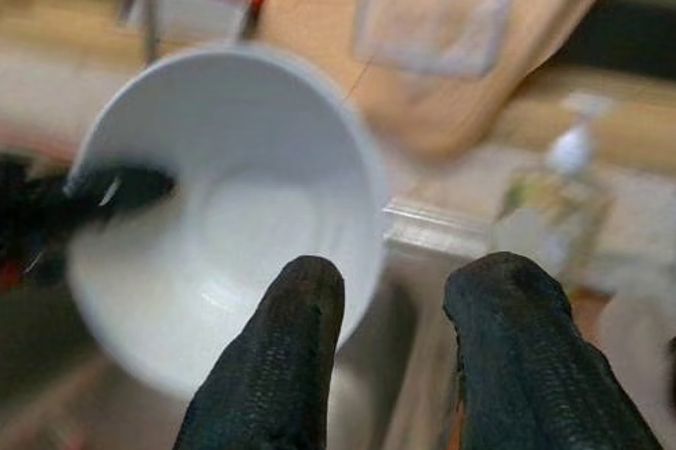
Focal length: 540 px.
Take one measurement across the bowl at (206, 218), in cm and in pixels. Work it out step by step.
True size ≈ 17.1 cm
Edge pixels: (70, 267), (378, 157)
Apparent size = √((378 − 70)² + (267 − 157)²) = 327 px
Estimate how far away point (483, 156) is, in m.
0.545
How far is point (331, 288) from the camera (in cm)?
9.3
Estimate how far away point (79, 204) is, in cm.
27.8
